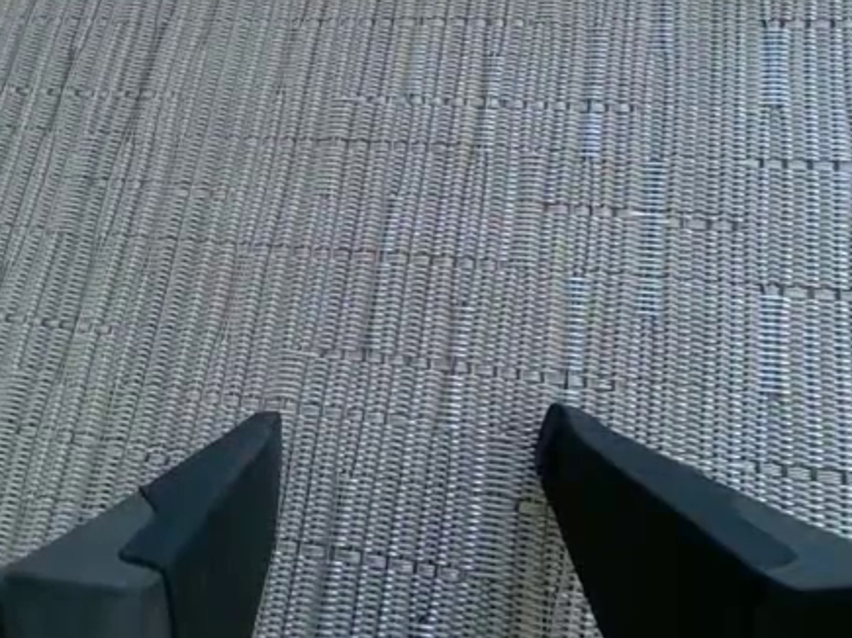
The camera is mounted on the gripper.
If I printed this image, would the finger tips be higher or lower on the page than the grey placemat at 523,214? Lower.
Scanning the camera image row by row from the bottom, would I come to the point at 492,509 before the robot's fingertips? Yes.
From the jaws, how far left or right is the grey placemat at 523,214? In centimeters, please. Right 2.1 cm.
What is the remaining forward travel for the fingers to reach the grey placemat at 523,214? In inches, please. 1.1 in.
